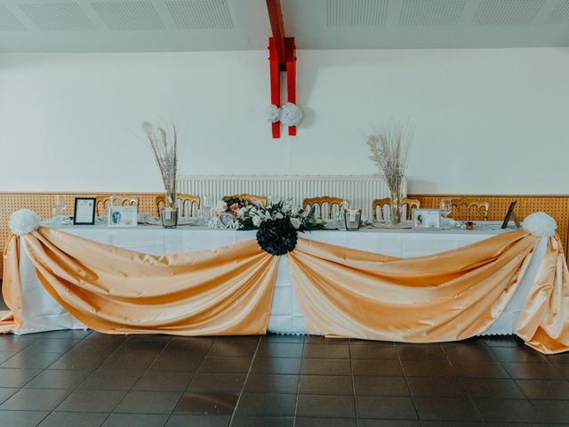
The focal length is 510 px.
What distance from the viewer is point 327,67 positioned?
243 inches

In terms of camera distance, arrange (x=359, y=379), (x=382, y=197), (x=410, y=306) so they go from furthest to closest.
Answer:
(x=382, y=197), (x=410, y=306), (x=359, y=379)

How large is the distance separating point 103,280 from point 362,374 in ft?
6.59

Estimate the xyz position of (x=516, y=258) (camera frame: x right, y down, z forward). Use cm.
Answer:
(163, 32, 359)

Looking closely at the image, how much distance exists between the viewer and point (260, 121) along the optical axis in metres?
6.25

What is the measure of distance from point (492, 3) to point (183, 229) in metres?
3.80

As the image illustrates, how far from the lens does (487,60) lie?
603 centimetres

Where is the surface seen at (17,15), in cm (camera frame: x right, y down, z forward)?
(-284, -210, 541)

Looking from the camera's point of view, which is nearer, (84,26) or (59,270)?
(59,270)

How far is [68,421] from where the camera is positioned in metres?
2.57

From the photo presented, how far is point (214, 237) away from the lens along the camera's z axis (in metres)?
3.81

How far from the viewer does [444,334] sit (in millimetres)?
3621

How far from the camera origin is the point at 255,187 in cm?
619

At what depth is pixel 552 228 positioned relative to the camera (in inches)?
142

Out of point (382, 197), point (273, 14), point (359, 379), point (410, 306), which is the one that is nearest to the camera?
point (359, 379)

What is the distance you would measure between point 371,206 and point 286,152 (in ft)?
4.02

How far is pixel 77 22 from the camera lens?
18.2ft

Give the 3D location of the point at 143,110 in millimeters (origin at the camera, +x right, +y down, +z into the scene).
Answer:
(-1748, -1274, 6316)

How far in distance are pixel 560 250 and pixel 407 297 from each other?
111 centimetres

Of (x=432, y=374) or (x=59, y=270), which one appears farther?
(x=59, y=270)

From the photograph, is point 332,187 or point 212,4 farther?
point 332,187

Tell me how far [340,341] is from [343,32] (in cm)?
358

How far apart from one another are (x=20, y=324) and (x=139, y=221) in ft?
3.92
